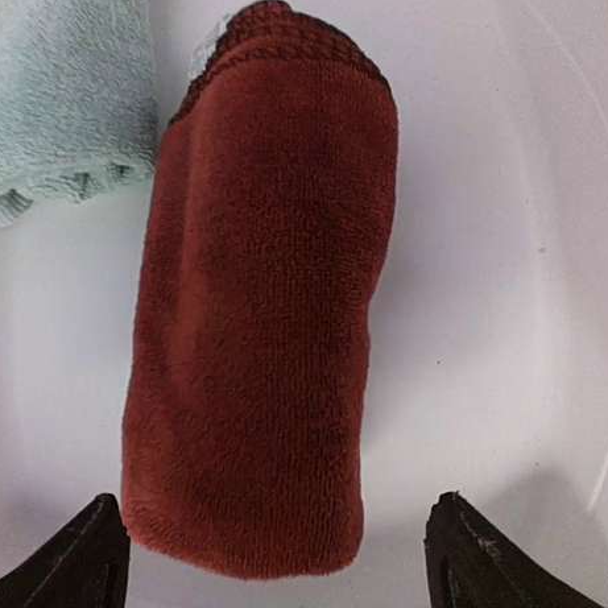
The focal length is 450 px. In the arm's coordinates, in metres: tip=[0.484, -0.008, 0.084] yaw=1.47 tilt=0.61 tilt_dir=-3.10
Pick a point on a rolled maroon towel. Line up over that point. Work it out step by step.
Rolled maroon towel: at (261, 305)
Spot straight below the gripper: (277, 520)
Error right in the picture ≈ -0.003 m
Error up in the picture ≈ 0.050 m
Picture right, in the arm's axes = (cos(yaw), sin(yaw)) = (cos(1.47), sin(1.47)) = (0.101, 0.995)
Picture up, in the arm's axes = (-sin(yaw), cos(yaw)) = (-0.995, 0.101)
Move = error right · picture right + error up · picture up = -0.003 · (0.101, 0.995) + 0.050 · (-0.995, 0.101) = (-0.050, 0.002) m
Goal = tip + move = (0.484, -0.008) + (-0.050, 0.002) = (0.434, -0.006) m
Length of the move = √((-0.050)² + 0.002²) = 0.050 m
Lined up already (within 0.02 m)? 0.050 ≥ 0.02, so no
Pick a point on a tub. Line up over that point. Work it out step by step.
Tub: at (551, 305)
Spot straight below the gripper: (277, 520)
Error right in the picture ≈ 0.100 m
Error up in the picture ≈ 0.054 m
Picture right, in the arm's axes = (cos(yaw), sin(yaw)) = (cos(1.47), sin(1.47)) = (0.101, 0.995)
Picture up, in the arm's axes = (-sin(yaw), cos(yaw)) = (-0.995, 0.101)
Move = error right · picture right + error up · picture up = 0.100 · (0.101, 0.995) + 0.054 · (-0.995, 0.101) = (-0.044, 0.105) m
Goal = tip + move = (0.484, -0.008) + (-0.044, 0.105) = (0.440, 0.097) m
Length of the move = √((-0.044)² + 0.105²) = 0.114 m
Lined up already (within 0.02 m)? 0.114 ≥ 0.02, so no
